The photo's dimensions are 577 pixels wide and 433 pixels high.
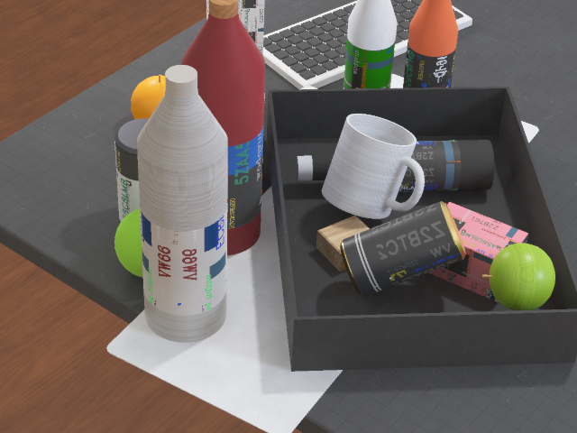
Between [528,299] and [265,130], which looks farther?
[265,130]

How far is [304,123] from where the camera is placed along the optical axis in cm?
169.1

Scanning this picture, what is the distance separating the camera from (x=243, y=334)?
144.3 cm

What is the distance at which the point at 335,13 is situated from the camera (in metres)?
1.912

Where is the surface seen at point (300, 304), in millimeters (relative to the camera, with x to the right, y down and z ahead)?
(13, 96, 1477)

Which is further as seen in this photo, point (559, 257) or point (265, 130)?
point (265, 130)

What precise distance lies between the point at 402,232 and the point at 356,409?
0.640 feet

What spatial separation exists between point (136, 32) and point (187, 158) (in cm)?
236.2

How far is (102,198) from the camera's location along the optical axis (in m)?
1.609

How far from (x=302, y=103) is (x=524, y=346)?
444 mm

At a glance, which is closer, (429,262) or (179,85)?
(179,85)

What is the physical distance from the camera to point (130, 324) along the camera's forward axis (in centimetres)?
144.8

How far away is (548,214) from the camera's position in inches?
59.13

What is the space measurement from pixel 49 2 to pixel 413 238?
8.094ft

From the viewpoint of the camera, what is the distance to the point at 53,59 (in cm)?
347.0

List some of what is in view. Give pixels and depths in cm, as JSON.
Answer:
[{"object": "bottle", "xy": [183, 213], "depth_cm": 131.6}, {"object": "can", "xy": [402, 249], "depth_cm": 142.3}]

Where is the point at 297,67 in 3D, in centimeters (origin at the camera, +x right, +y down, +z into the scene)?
(1.3, -19.9, 180.6)

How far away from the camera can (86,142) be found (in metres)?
1.692
